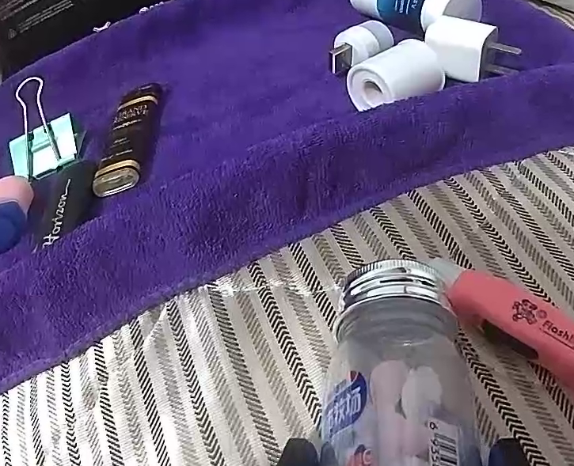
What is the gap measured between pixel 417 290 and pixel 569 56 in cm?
14.8

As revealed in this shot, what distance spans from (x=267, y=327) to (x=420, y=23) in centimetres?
18.7

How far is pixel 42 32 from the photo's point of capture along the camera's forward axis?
0.323m

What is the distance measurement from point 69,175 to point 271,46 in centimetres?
13.8

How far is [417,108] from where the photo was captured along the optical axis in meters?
0.153

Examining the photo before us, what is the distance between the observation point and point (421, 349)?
0.099 meters

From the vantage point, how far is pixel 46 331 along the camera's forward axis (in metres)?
0.152

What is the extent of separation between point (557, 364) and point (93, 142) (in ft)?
0.781

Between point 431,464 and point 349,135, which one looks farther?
point 349,135

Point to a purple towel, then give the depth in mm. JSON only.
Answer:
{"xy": [268, 160], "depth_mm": 148}

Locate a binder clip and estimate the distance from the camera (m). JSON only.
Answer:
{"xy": [43, 140], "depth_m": 0.235}

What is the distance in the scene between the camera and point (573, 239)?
0.149m

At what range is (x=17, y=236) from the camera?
205 mm

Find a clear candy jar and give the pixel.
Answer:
(399, 437)

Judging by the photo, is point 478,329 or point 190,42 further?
point 190,42

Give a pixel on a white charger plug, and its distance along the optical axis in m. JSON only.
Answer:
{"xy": [462, 49], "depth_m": 0.203}

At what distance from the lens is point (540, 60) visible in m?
0.200

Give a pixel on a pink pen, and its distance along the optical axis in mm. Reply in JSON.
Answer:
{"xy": [561, 354], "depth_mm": 111}

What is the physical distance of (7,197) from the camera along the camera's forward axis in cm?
20.4

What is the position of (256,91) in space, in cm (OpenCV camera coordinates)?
(-1.8, -7.2, 24.2)

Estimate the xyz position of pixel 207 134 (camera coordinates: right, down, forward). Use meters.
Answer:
(-0.038, -0.047, 0.224)

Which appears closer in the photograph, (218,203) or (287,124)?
(218,203)
